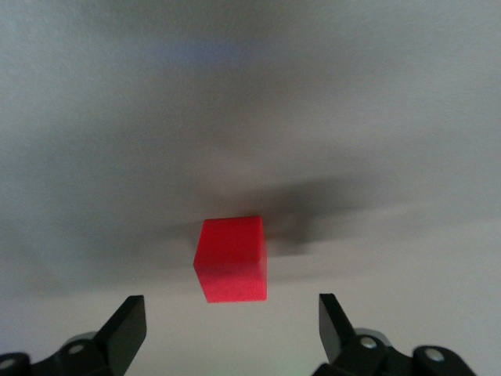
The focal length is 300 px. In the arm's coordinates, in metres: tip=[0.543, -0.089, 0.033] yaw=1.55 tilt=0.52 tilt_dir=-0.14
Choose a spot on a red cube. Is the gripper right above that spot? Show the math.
Red cube: at (230, 258)
Spot straight below the gripper: (233, 289)
Gap right in the picture ≈ -0.001 m
Gap up in the picture ≈ 0.020 m
Picture right, in the arm's axes = (cos(yaw), sin(yaw)) = (cos(1.55), sin(1.55)) = (0.021, 1.000)
Picture up, in the arm's axes = (-sin(yaw), cos(yaw)) = (-1.000, 0.021)
Move = gap right × picture right + gap up × picture up = -0.001 × (0.021, 1.000) + 0.020 × (-1.000, 0.021) = (-0.020, -0.001) m
Target = tip + move = (0.543, -0.089) + (-0.020, -0.001) = (0.523, -0.090) m
Length of the move = √((-0.020)² + (-0.001)²) = 0.02002 m
Lined up (within 0.02 m)? 0.02002 ≥ 0.02, so no
